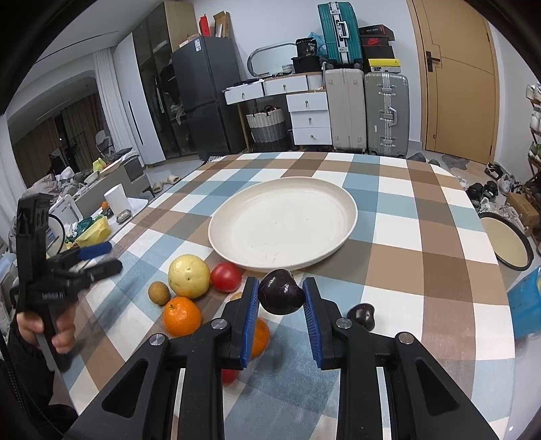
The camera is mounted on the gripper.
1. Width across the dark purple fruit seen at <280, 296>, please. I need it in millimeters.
About 25 mm.
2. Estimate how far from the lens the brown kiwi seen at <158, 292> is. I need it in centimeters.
About 21.5 cm.
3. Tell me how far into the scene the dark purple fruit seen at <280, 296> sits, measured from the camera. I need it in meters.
About 0.112 m.
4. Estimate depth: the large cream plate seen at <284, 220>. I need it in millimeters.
About 312 mm.
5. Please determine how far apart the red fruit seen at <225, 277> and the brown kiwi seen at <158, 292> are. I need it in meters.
About 0.092 m.
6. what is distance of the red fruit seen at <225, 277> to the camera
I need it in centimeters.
About 21.7 cm.
